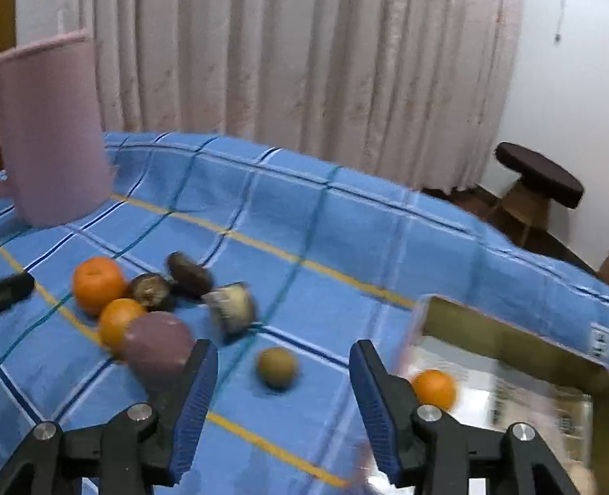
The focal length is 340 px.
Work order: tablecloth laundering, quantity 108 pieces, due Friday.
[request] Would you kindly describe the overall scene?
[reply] A table draped in a blue checked cloth holds a pink jug, a cluster of fruit-like items and an open container with an orange item inside. Two dark gripper fingers reach in from the bottom. Behind the table are a pale curtain, a white wall and a dark-topped stool.
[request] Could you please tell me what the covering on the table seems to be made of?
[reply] Woven fabric
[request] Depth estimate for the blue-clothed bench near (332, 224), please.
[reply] around 30.1 cm
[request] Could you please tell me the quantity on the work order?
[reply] 108 pieces
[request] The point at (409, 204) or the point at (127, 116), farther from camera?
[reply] the point at (127, 116)
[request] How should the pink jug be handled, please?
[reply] Grip it steadily and keep it upright in case there is something inside.
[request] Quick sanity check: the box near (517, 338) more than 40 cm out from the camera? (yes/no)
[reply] no
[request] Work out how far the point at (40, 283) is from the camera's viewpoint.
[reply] around 23.3 cm
